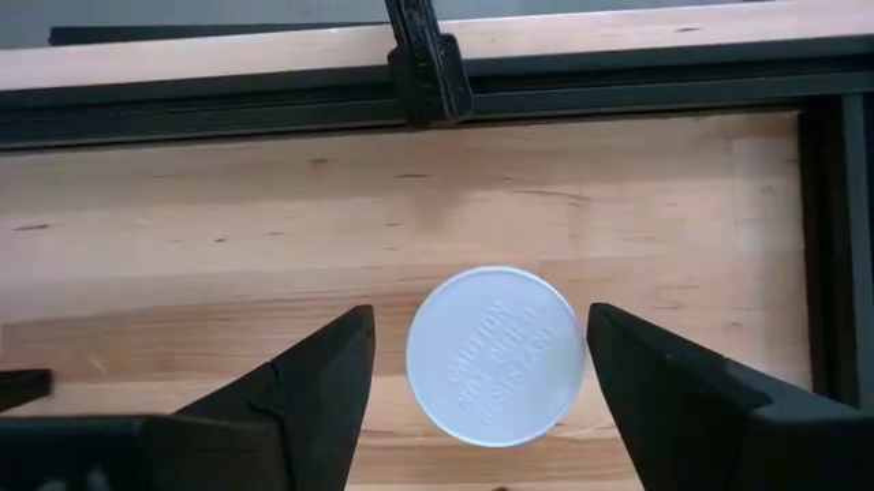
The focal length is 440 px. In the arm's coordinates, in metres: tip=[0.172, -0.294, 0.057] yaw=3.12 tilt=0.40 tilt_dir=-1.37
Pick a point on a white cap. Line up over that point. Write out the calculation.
White cap: at (496, 348)
Spot straight below the gripper: (488, 320)
Error right in the picture ≈ 0.002 m
Error up in the picture ≈ -0.007 m
Picture right, in the arm's axes = (cos(yaw), sin(yaw)) = (cos(3.12), sin(3.12)) = (-1.000, 0.022)
Picture up, in the arm's axes = (-sin(yaw), cos(yaw)) = (-0.022, -1.000)
Move = error right × picture right + error up × picture up = 0.002 × (-1.000, 0.022) + (-0.007) × (-0.022, -1.000) = (-0.002, 0.007) m
Goal = tip + move = (0.172, -0.294) + (-0.002, 0.007) = (0.170, -0.287) m
Distance to move = √((-0.002)² + 0.007²) = 0.007 m
Lined up before the move (within 0.02 m)? 0.007 < 0.02, so yes
